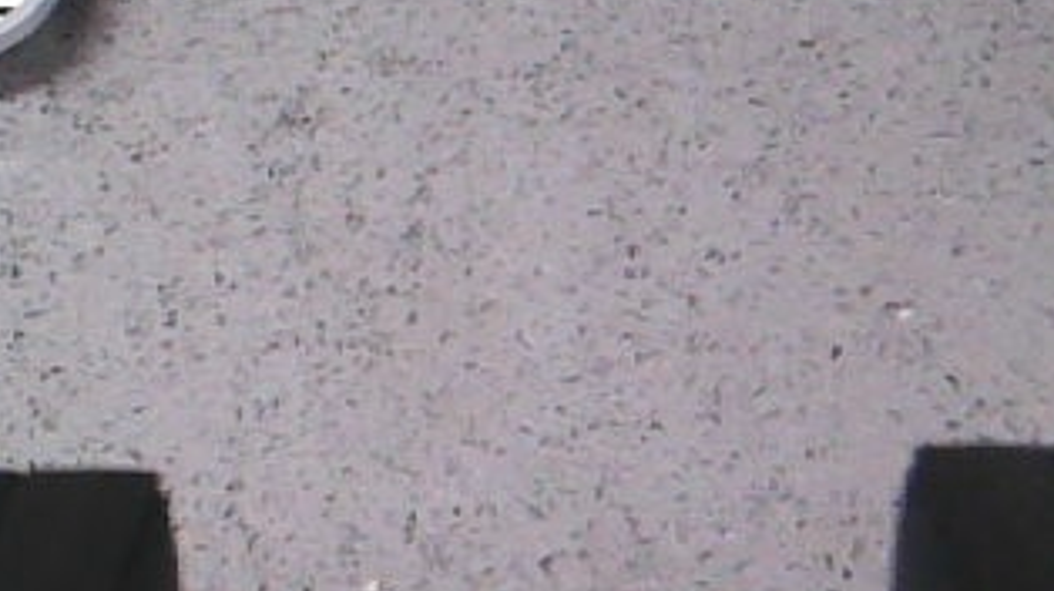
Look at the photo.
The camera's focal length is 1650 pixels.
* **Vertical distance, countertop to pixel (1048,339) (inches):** 0.0
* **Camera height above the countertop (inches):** 10.8
